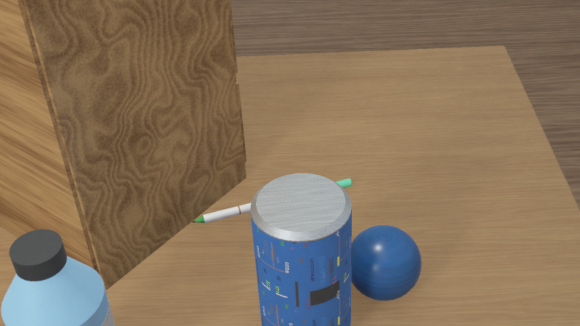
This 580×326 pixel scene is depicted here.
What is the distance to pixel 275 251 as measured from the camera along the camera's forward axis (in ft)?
1.59

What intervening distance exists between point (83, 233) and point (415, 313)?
254 mm

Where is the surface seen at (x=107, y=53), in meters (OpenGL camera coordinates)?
(-0.124, 0.074, -0.521)

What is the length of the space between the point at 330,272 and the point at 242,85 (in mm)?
383

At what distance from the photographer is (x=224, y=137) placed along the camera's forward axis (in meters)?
0.66

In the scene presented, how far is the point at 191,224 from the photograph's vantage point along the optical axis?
0.67 meters

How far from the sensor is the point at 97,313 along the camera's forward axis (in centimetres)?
46.4

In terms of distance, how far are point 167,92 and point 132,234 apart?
119 millimetres

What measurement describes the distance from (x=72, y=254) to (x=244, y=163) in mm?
178

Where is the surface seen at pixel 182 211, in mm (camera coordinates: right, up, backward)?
(-91, -41, -652)

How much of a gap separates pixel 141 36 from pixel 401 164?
28.9 cm

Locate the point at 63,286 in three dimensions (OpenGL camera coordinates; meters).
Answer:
(-0.132, -0.072, -0.449)

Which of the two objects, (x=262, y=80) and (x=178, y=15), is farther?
(x=262, y=80)

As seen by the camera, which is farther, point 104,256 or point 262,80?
point 262,80

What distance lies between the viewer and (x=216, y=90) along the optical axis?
63.0 centimetres

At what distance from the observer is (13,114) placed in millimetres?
538

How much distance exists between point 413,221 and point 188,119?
8.25 inches

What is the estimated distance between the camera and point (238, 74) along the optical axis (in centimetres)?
85.9

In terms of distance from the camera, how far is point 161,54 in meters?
0.56

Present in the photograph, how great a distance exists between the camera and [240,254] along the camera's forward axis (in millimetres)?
634
